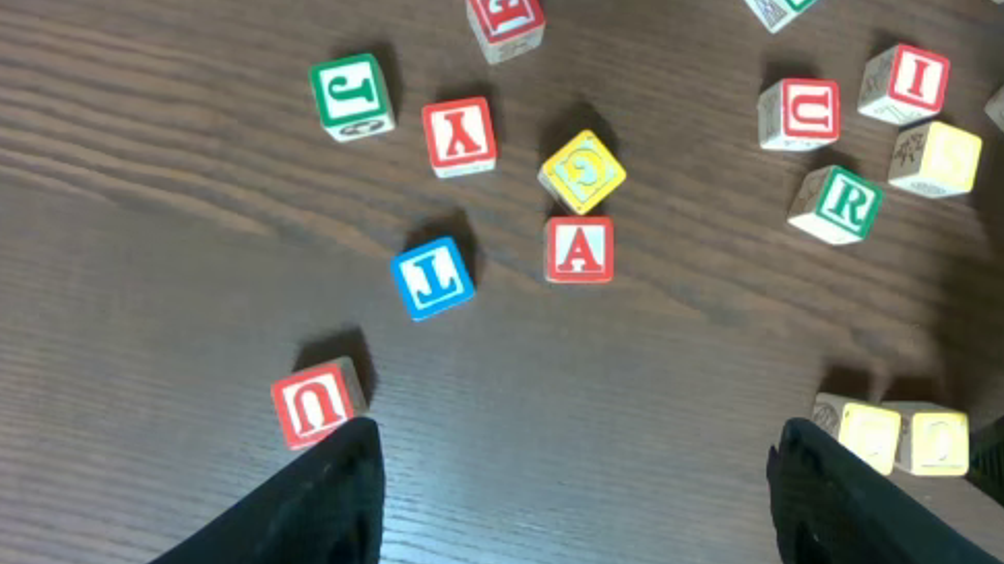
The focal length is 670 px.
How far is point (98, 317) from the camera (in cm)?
31.2
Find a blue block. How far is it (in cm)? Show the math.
Pixel: (432, 279)
Opposite edges: (399, 292), (464, 265)
Apparent span = √((464 - 399)² + (292 - 265)²) = 70 px
Physical span ≈ 3.1 cm
Depth = focal length · physical span / apparent span = 670 · 3.1 / 70 = 29.7 cm
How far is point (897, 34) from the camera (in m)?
0.377
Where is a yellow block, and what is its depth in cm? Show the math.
Pixel: (583, 174)
Opposite edges: (556, 196), (607, 151)
Apparent span = √((607 - 556)² + (196 - 151)²) = 68 px
Physical span ≈ 3.2 cm
Depth = focal length · physical span / apparent span = 670 · 3.2 / 68 = 31.5 cm
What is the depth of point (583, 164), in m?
0.316
